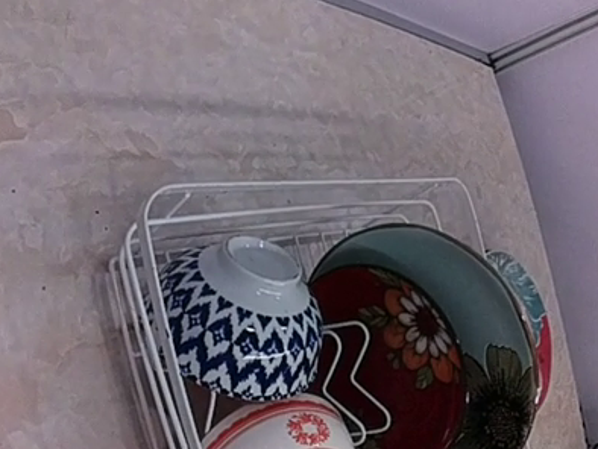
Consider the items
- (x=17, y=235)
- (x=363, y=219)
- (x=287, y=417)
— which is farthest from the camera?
(x=363, y=219)

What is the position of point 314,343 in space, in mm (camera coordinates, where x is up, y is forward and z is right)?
(-68, 301, 9)

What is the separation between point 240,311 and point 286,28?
362 millimetres

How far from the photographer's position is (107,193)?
367 mm

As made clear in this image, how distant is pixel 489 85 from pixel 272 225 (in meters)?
0.563

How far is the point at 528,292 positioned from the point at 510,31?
47.2cm

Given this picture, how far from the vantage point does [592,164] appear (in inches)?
31.84

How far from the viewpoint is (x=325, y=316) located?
15.10 inches

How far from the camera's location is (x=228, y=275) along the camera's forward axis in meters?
0.289

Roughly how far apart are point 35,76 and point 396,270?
292 mm

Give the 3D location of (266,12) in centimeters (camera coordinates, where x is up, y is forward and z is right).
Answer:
(21.9, 52.7, -3.7)

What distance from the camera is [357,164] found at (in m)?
0.552

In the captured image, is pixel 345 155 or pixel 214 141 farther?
pixel 345 155

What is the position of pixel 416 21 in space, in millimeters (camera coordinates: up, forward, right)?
(307, 756, 171)

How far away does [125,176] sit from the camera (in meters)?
0.379

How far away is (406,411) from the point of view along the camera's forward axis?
34.2 cm

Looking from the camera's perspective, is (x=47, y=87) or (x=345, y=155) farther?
(x=345, y=155)

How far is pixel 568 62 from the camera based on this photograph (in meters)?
0.833

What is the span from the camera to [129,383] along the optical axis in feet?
1.106

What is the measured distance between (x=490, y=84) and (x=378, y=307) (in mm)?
627

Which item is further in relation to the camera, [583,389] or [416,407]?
[583,389]

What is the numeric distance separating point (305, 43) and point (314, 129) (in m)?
0.105

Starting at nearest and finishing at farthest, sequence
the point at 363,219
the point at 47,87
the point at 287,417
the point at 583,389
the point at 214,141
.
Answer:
1. the point at 287,417
2. the point at 47,87
3. the point at 214,141
4. the point at 363,219
5. the point at 583,389
